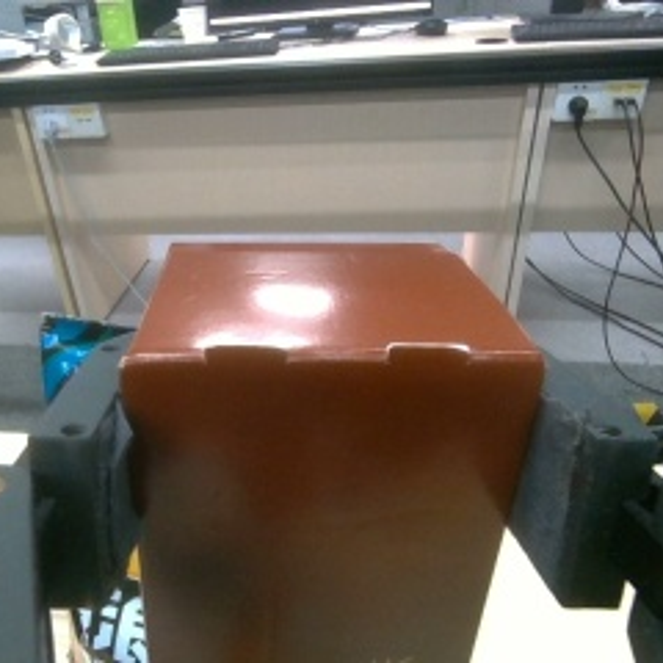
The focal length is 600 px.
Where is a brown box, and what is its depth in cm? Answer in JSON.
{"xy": [332, 366], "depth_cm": 7.6}
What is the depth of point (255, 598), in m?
0.093
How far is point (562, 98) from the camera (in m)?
1.234
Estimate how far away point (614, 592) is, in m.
0.076
